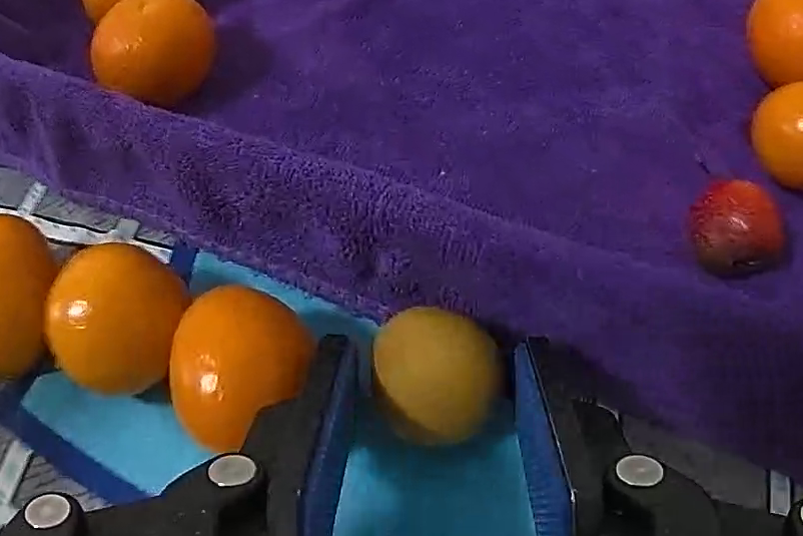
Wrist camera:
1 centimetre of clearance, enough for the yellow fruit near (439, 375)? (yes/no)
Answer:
No.
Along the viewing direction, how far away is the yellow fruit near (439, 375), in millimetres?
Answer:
108 millimetres.
